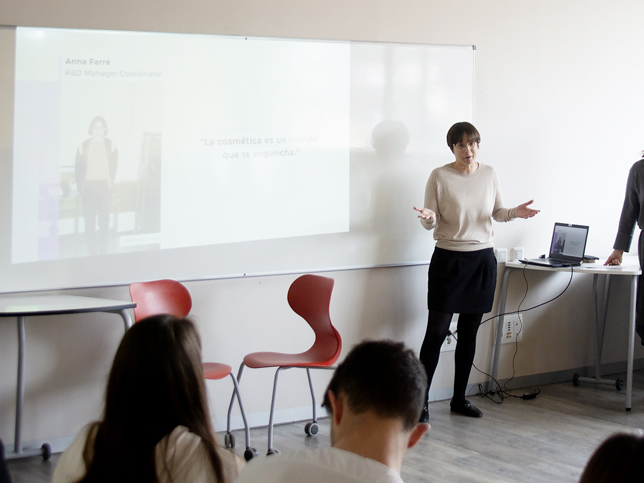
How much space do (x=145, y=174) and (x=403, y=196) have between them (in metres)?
1.48

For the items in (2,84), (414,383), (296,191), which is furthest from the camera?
(296,191)

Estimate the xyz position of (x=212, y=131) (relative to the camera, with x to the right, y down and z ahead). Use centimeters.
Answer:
(-55, -55, 350)

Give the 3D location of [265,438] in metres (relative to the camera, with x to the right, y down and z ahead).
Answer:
(-0.29, 1.00, 3.53)

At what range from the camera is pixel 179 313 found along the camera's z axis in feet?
10.9

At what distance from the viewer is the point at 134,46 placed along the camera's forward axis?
3.32 metres

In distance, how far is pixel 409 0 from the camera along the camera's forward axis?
3.98m

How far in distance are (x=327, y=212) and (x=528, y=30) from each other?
1798 millimetres

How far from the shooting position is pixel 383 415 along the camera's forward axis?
1.20 meters

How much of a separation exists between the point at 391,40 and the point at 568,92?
1.35 metres

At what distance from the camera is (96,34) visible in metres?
3.24

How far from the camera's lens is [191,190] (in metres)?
3.48

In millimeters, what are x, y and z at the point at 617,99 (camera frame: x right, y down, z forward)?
(1999, -959, 4734)

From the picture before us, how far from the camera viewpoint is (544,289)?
4541 mm

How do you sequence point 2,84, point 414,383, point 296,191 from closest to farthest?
point 414,383 → point 2,84 → point 296,191

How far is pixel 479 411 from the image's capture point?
387 cm

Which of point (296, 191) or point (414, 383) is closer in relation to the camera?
point (414, 383)

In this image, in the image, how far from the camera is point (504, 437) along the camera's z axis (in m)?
3.49

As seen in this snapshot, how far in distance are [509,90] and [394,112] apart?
0.85m

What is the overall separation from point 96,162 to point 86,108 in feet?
0.84

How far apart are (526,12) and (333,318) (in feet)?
7.43

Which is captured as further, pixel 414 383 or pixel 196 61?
pixel 196 61
